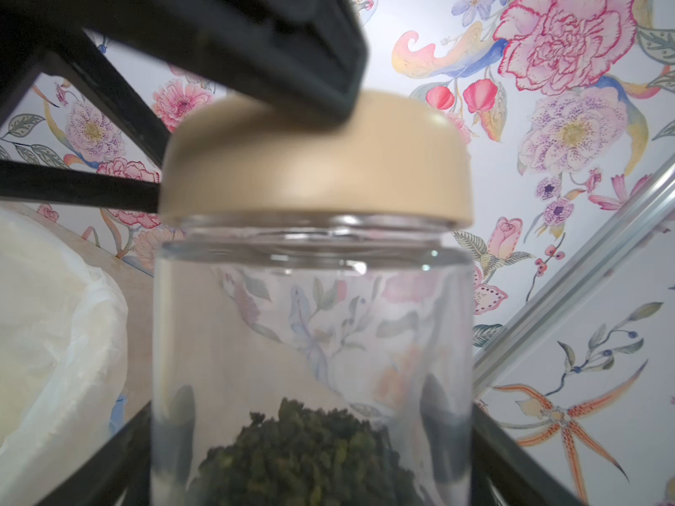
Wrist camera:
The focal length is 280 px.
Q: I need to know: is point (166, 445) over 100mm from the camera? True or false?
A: False.
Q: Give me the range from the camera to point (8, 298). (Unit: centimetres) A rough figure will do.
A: 18cm.
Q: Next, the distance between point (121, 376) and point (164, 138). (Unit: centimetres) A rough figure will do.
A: 13cm.
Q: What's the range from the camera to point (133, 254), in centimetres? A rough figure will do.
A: 56cm.
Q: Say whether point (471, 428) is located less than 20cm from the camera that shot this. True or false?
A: True.
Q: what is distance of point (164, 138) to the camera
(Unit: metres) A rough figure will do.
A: 0.10m.
